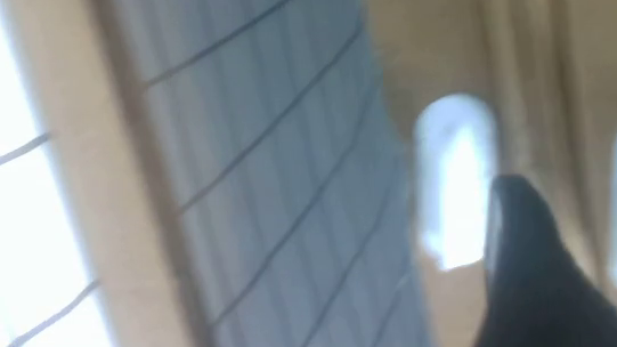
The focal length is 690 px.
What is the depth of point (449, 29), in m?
0.147
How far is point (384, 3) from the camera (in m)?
0.151
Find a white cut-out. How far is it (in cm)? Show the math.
Position in the image: (454, 129)
Edge pixels: (454, 94), (461, 265)
Size in the image = sqrt((461 - 454)**2 + (265 - 94)**2) = 171 px
Actual size ~ 4.0 cm
Depth = focal length * actual size / size in the image = 690 * 4.0 / 171 = 16.1 cm
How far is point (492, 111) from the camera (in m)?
0.148
